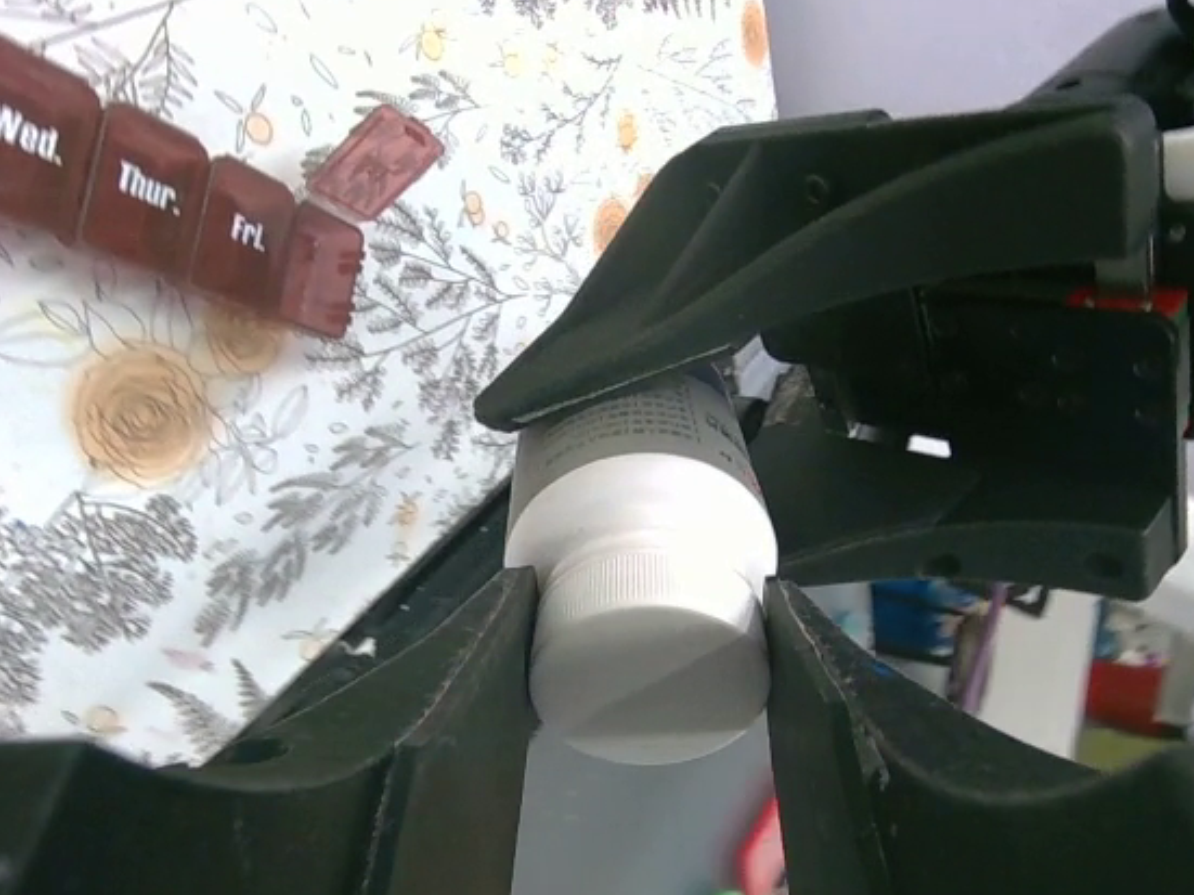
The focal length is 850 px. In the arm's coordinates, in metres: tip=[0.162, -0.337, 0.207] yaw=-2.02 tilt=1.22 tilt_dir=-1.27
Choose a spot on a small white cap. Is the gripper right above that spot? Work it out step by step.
Small white cap: pixel (649, 646)
Going straight down, the gripper lands at: (61, 503)
Error right in the image ≈ -0.021 m (as if seen from straight overhead; perspective puts the point's pixel right of the landing spot)
Error up in the image ≈ -0.001 m
Image right, in the arm's axes = (cos(yaw), sin(yaw)) = (cos(-2.02), sin(-2.02)) = (-0.434, -0.901)
Image up, in the arm's axes = (-sin(yaw), cos(yaw)) = (0.901, -0.434)
Move = error right · image right + error up · image up = -0.021 · (-0.434, -0.901) + (-0.001) · (0.901, -0.434) = (0.008, 0.019) m
New position = tip + move = (0.162, -0.337) + (0.008, 0.019) = (0.170, -0.318) m
Length of the move = √(0.008² + 0.019²) = 0.021 m
Lined up (within 0.02 m)? 0.021 ≥ 0.02, so no
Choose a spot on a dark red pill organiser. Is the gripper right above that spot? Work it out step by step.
Dark red pill organiser: pixel (120, 183)
Going straight down, the gripper lands at: (61, 503)
Error right in the image ≈ 0.010 m
Error up in the image ≈ 0.083 m
Image right, in the arm's axes = (cos(yaw), sin(yaw)) = (cos(-2.02), sin(-2.02)) = (-0.434, -0.901)
Image up, in the arm's axes = (-sin(yaw), cos(yaw)) = (0.901, -0.434)
Move = error right · image right + error up · image up = 0.010 · (-0.434, -0.901) + 0.083 · (0.901, -0.434) = (0.070, -0.045) m
New position = tip + move = (0.162, -0.337) + (0.070, -0.045) = (0.232, -0.382) m
Length of the move = √(0.070² + (-0.045)²) = 0.083 m
Lined up (within 0.02 m)? 0.083 ≥ 0.02, so no
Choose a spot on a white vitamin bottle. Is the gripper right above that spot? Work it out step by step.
White vitamin bottle: pixel (640, 523)
Going straight down, the gripper lands at: (61, 503)
Error right in the image ≈ -0.009 m (as if seen from straight overhead; perspective puts the point's pixel right of the landing spot)
Error up in the image ≈ 0.014 m (as if seen from straight overhead; perspective puts the point's pixel below the landing spot)
Image right, in the arm's axes = (cos(yaw), sin(yaw)) = (cos(-2.02), sin(-2.02)) = (-0.434, -0.901)
Image up, in the arm's axes = (-sin(yaw), cos(yaw)) = (0.901, -0.434)
Move = error right · image right + error up · image up = -0.009 · (-0.434, -0.901) + 0.014 · (0.901, -0.434) = (0.017, 0.002) m
New position = tip + move = (0.162, -0.337) + (0.017, 0.002) = (0.179, -0.335) m
Length of the move = √(0.017² + 0.002²) = 0.017 m
Lined up (within 0.02 m)? 0.017 < 0.02, so yes
